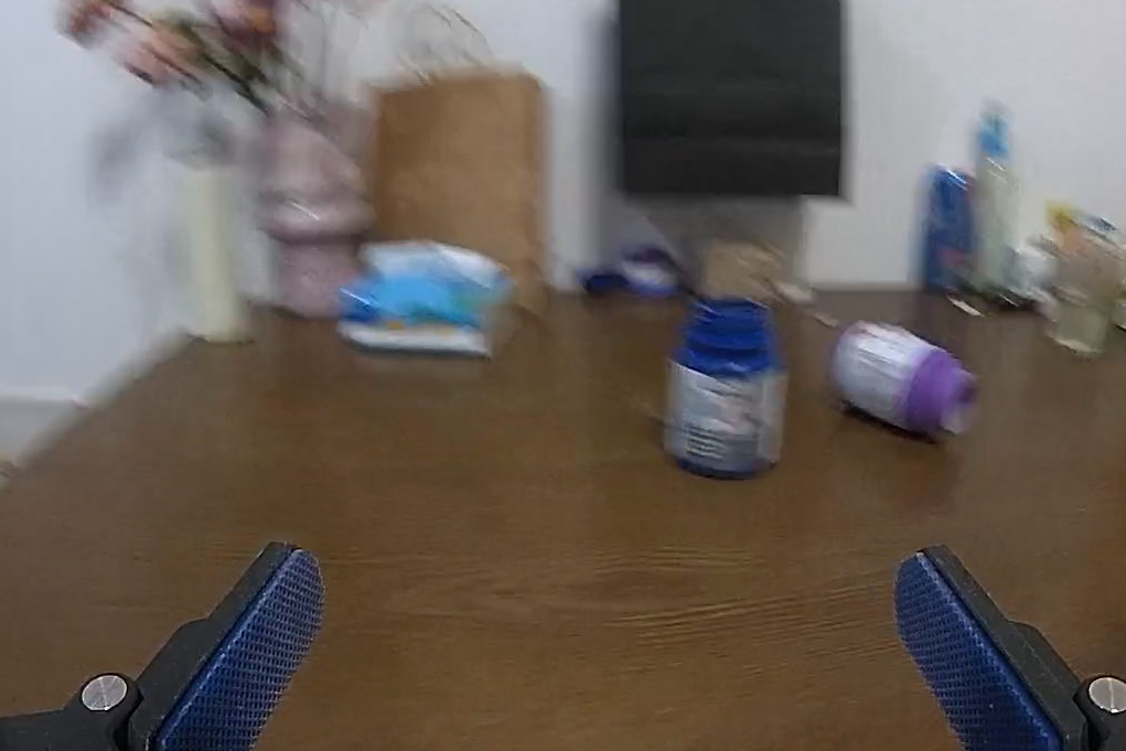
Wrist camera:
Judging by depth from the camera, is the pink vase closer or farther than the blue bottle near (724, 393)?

farther

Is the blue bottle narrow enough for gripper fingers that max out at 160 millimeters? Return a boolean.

true

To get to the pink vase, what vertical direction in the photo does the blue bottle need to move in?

up

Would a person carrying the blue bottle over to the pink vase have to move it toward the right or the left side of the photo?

left

